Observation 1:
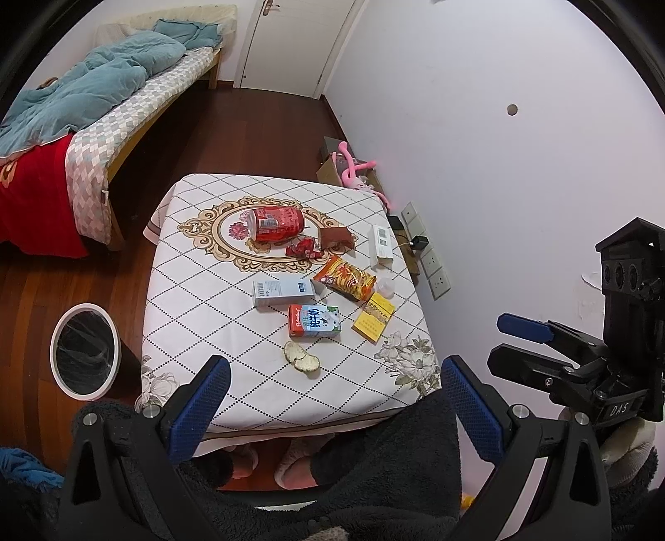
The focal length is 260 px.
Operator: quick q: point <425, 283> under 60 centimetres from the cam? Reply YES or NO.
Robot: NO
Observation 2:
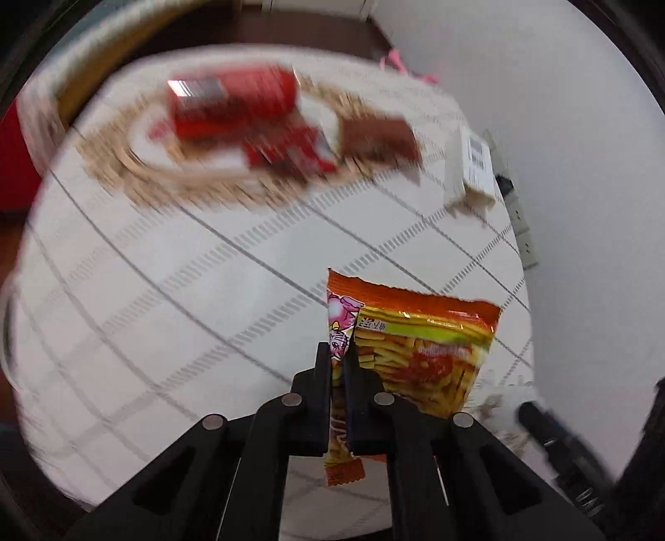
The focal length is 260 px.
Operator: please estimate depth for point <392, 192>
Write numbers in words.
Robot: Twenty-four centimetres
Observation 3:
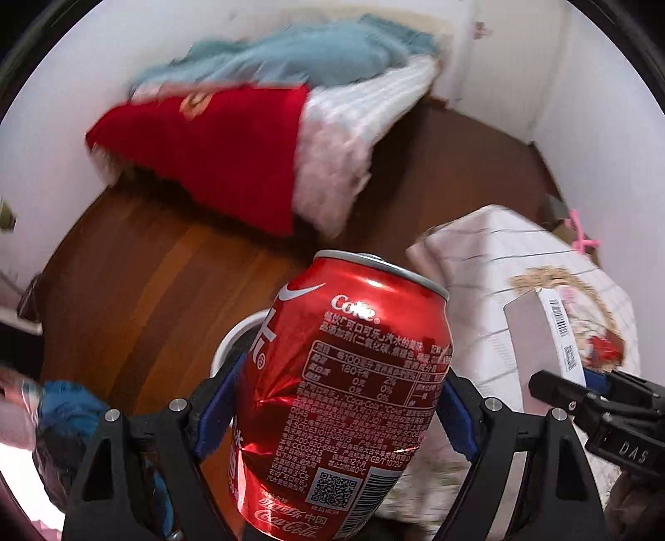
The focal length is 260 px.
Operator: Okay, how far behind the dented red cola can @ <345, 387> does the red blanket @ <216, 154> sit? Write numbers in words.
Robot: Fifty-eight centimetres
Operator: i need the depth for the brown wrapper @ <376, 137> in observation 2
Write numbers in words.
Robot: Twenty-three centimetres
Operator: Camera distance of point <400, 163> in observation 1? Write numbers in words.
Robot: One hundred eleven centimetres
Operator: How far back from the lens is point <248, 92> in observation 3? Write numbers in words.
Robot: Fifty-four centimetres
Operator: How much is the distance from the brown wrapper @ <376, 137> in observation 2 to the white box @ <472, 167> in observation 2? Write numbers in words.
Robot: Twelve centimetres
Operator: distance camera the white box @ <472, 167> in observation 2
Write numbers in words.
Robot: Twenty-five centimetres
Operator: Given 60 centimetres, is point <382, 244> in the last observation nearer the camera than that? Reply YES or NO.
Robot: NO
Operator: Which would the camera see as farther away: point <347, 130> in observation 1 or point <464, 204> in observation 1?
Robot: Point <347, 130> in observation 1
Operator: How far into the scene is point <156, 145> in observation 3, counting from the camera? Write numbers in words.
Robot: Seventy-one centimetres
